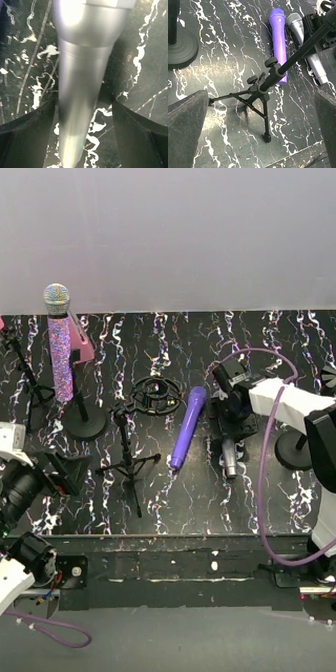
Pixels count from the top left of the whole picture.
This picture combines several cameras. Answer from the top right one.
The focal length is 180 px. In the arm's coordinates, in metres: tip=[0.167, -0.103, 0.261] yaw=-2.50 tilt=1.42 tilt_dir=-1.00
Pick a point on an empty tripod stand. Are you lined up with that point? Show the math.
Empty tripod stand: pixel (257, 94)
Where the gripper would land if it went straight down: (209, 142)
Offset right in the picture ~ 0.061 m
Offset up in the picture ~ 0.074 m
Picture right, in the arm's axes = (cos(yaw), sin(yaw)) = (cos(-2.50), sin(-2.50)) = (-0.801, -0.598)
Picture up, in the arm's axes = (-sin(yaw), cos(yaw)) = (0.598, -0.801)
Move = offset right * picture right + offset up * picture up = 0.061 * (-0.801, -0.598) + 0.074 * (0.598, -0.801) = (-0.005, -0.096) m
Goal = tip + move = (0.167, -0.103) + (-0.005, -0.096) = (0.162, -0.199) m
Distance to move = sqrt((-0.005)**2 + (-0.096)**2) = 0.096 m
Lined up (within 0.02 m)? 0.096 >= 0.02, so no
